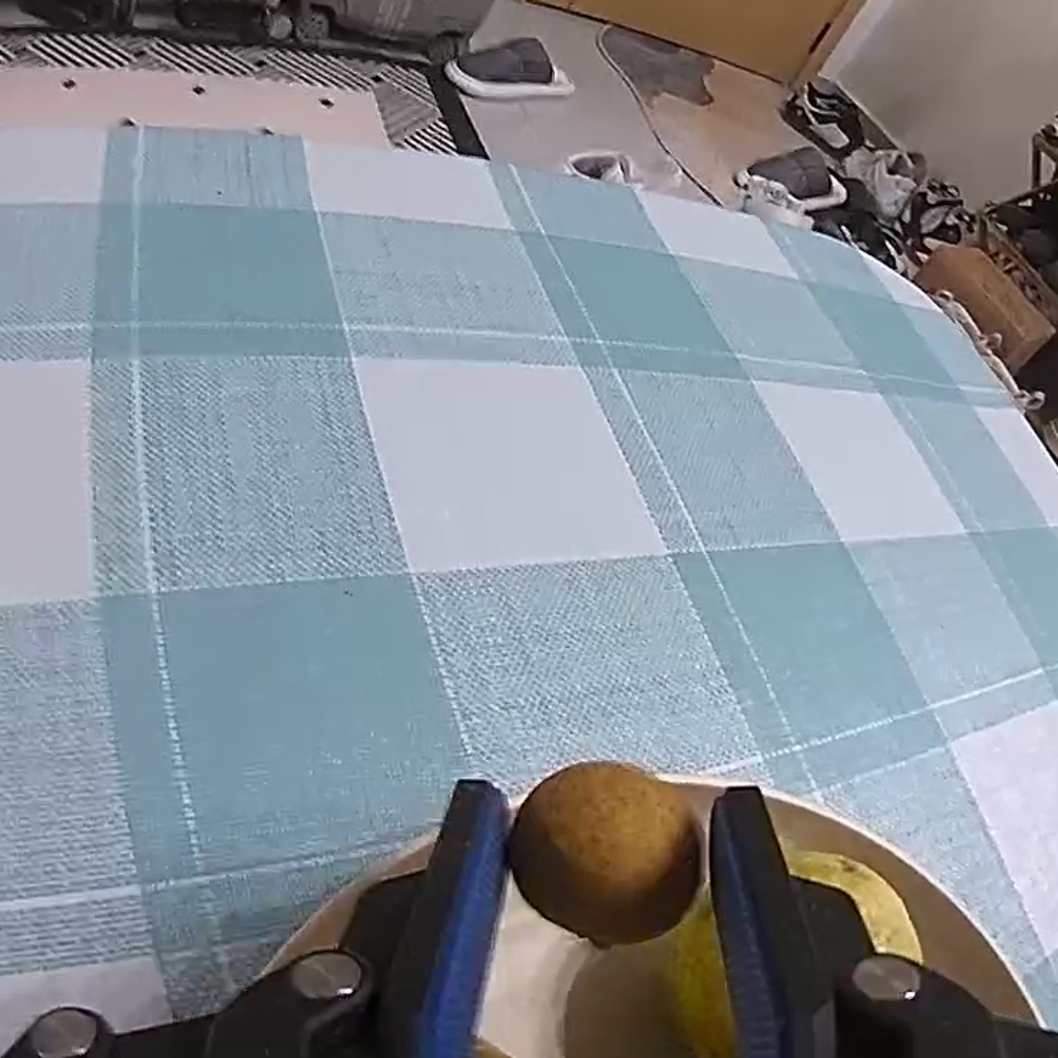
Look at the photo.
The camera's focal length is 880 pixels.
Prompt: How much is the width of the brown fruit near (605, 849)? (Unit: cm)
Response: 2.6

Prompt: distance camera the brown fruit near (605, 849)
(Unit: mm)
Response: 108

